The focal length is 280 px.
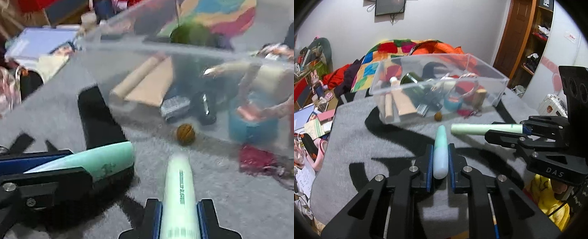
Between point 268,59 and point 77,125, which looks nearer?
point 268,59

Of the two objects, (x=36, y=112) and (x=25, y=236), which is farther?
(x=36, y=112)

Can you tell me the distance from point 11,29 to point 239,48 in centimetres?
182.8

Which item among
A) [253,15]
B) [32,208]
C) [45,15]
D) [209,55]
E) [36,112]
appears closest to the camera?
[32,208]

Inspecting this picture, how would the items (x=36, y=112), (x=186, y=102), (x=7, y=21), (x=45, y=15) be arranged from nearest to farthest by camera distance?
(x=186, y=102) → (x=36, y=112) → (x=45, y=15) → (x=7, y=21)

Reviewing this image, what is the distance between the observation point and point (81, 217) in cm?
17.1

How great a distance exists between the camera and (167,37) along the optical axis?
1.055 feet

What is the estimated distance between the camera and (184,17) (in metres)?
0.324

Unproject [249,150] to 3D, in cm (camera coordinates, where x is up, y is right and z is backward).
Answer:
(-2.1, 6.9, -17.8)

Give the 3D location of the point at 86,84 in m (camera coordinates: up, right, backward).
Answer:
(0.040, -0.069, -0.309)

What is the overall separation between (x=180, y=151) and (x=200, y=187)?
3.6cm

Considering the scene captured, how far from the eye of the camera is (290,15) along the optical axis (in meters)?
0.242

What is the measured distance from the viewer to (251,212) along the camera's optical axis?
0.147 m

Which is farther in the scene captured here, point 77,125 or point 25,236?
point 77,125

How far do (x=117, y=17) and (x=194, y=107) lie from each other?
12.5 cm

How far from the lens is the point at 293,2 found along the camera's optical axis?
0.231 metres

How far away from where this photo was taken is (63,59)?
0.842m

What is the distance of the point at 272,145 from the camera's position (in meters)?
0.171

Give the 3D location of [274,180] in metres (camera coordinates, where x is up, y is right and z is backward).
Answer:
(-0.038, 0.081, -0.160)

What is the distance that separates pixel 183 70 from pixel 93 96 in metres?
0.131

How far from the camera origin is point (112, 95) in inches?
9.61

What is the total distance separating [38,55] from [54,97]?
0.662 metres

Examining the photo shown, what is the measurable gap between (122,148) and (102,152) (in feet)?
0.056
